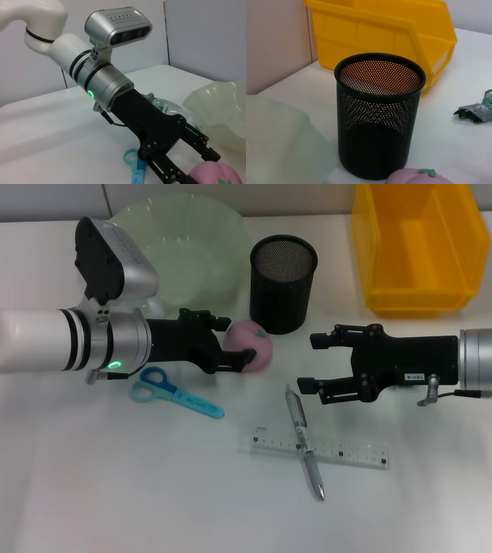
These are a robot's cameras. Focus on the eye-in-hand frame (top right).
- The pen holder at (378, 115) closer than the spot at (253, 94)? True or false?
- True.
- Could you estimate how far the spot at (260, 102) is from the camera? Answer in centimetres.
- It's roughly 25.0 cm from the lens.
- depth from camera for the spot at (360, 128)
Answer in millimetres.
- 209 mm.
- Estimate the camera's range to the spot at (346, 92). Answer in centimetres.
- It's 19.2 cm away.
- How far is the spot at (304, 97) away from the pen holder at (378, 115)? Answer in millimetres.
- They're about 192 mm apart.
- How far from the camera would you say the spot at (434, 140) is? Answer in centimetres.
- The camera is 29.0 cm from the spot at (434, 140).
